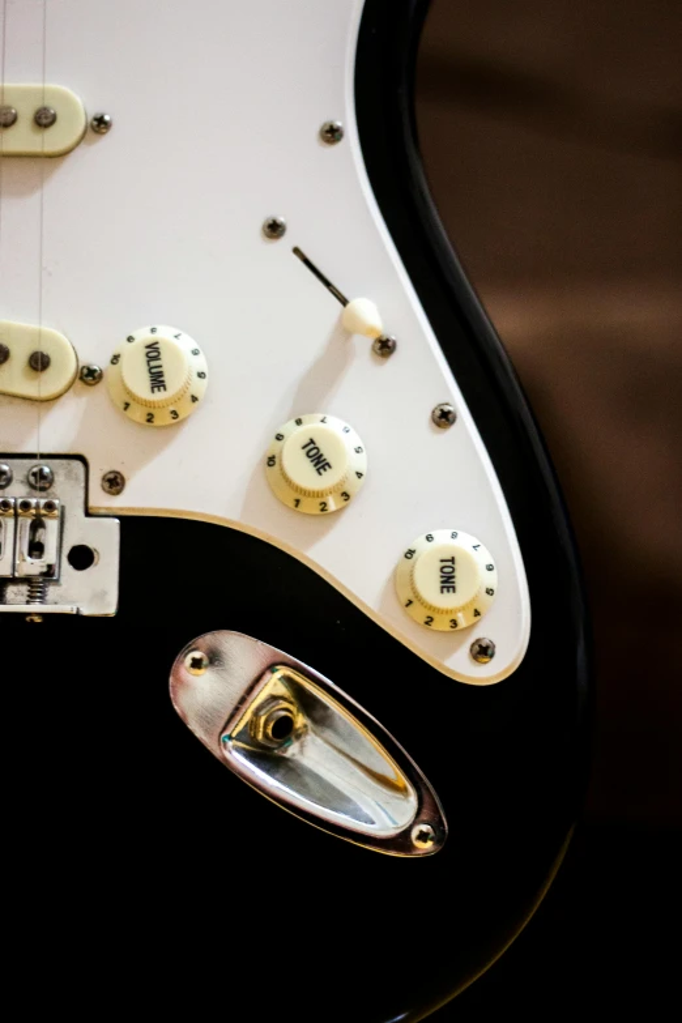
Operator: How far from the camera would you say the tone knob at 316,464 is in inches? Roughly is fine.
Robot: 12
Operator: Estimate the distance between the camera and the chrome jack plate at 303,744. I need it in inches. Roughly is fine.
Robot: 12
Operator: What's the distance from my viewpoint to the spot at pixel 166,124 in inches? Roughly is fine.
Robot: 13
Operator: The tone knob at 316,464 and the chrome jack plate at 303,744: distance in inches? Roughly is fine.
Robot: 3
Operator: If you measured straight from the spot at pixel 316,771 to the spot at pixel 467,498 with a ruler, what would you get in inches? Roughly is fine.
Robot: 3
